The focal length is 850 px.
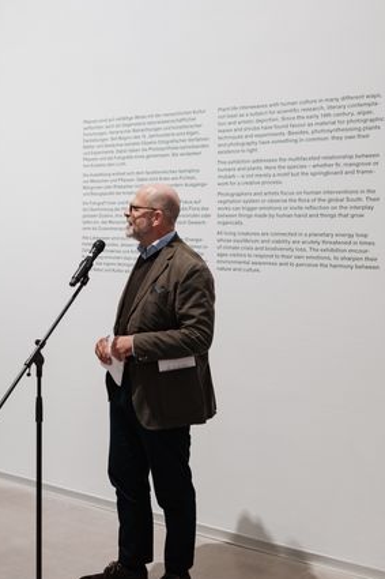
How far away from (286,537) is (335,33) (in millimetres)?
2201

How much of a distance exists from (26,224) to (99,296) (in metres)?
0.69

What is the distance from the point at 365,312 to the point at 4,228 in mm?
2267

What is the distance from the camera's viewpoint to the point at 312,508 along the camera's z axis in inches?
150

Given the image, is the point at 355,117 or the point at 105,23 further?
the point at 105,23

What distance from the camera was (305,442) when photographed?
12.5 feet

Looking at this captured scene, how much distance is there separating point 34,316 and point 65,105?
1.20 metres

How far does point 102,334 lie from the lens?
14.8ft

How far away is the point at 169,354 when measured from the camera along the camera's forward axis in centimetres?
301

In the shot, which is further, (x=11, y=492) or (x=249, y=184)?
(x=11, y=492)

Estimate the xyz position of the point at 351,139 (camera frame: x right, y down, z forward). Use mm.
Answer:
(669, -632, 3596)

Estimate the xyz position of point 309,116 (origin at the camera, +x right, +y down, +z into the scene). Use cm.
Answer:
(51, -75, 370)

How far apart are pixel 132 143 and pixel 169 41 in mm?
542

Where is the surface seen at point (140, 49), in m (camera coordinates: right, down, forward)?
(-0.26, -1.22, 4.24)

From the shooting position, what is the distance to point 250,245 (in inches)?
154

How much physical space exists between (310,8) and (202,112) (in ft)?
2.31

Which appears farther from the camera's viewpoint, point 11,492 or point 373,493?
point 11,492

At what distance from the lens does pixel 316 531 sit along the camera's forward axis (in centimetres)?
379

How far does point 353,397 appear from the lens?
3.67 meters

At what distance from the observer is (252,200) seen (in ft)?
12.8

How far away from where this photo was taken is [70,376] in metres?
4.64
